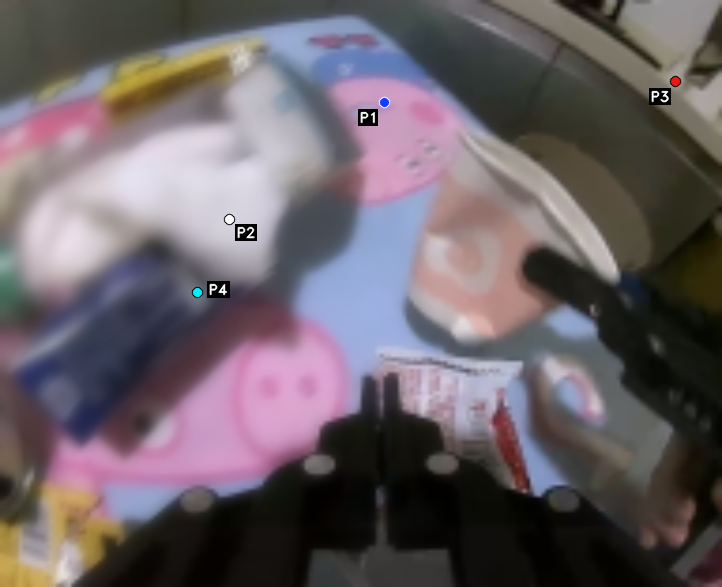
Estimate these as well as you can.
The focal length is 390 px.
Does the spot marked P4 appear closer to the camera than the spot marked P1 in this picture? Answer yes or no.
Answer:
Yes.
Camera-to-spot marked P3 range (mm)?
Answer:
428 mm.
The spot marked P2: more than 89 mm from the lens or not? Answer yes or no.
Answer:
Yes.
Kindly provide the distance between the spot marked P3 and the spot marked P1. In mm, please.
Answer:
561 mm.
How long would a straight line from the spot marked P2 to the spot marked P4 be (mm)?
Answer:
34 mm.
